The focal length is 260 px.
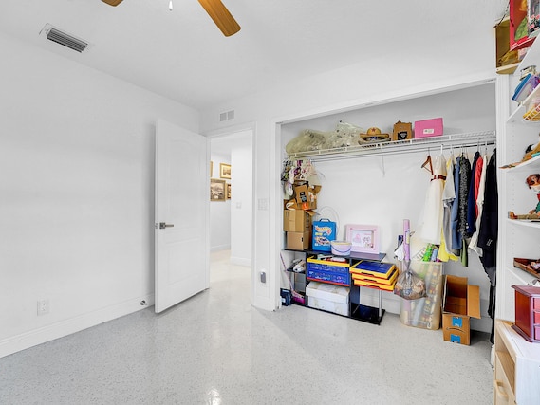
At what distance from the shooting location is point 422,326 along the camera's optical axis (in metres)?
2.43

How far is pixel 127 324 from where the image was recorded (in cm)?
246

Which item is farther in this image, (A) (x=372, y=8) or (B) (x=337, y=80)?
(B) (x=337, y=80)

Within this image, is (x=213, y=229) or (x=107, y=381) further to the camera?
(x=213, y=229)

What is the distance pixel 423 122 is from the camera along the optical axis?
239 centimetres

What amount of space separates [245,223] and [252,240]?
198 centimetres

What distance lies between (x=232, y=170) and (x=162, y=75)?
106 inches

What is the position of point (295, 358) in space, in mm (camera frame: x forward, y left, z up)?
(1952, -192, -1178)

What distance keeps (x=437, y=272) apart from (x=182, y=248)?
8.60 ft

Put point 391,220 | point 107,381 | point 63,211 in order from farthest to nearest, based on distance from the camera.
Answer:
1. point 391,220
2. point 63,211
3. point 107,381

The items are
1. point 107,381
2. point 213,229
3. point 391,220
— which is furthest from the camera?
point 213,229

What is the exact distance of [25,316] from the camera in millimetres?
2019

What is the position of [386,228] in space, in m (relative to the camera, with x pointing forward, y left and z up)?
(2.79, -1.25, -0.27)

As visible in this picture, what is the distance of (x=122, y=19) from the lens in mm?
1773

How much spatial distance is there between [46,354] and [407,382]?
2.63m

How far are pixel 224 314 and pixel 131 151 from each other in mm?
1995

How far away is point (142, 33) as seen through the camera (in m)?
1.93

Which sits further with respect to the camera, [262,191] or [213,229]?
[213,229]

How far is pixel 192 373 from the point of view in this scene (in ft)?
5.81

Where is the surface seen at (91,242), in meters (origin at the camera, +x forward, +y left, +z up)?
(2.42, 1.69, -0.38)

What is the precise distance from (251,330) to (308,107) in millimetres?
2224

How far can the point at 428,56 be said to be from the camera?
207 cm

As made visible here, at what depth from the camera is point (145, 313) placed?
2725 millimetres
